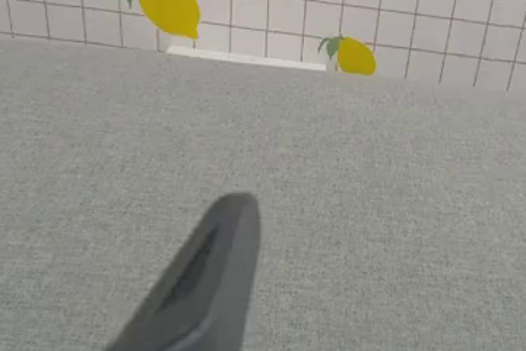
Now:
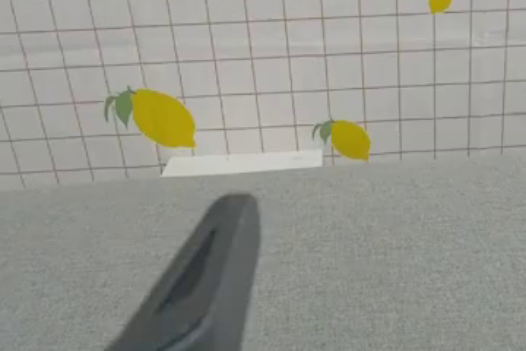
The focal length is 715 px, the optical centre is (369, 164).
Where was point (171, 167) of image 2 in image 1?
[173, 52]
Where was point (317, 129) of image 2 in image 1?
[325, 43]
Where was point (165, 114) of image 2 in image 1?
[172, 0]
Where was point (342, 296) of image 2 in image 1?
[357, 198]
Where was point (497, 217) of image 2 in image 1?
[519, 149]
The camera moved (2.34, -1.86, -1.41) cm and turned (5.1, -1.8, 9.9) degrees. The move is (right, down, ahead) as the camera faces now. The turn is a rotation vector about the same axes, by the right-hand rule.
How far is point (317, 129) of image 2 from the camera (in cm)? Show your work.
Same point in image 1: (325, 43)
Lens distortion: small
Without the rotation = (325, 43) rotated by (-5.1, 1.8, -9.9) degrees = (333, 115)
Shift in x = 333 - 317 = 16 px
Pixels from centre = 333 - 369 = -36 px
Depth = (focal length * move right - pixels from centre * move ahead) / shift = (715 * 2.34 - (-36) * (-1.41)) / 16 = (1673.1 - 50.76) / 16 = 1622.34 / 16 = 101.4 cm
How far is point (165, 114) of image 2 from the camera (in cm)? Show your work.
Same point in image 1: (172, 0)
Lens distortion: small
Without the rotation = (172, 0) rotated by (-5.1, 1.8, -9.9) degrees = (179, 100)
Shift in x = 179 - 165 = 14 px
Pixels from centre = 179 - 369 = -190 px
Depth = (focal length * move right - pixels from centre * move ahead) / shift = (715 * 2.34 - (-190) * (-1.41)) / 14 = (1673.1 - 267.9) / 14 = 1405.2 / 14 = 100.4 cm
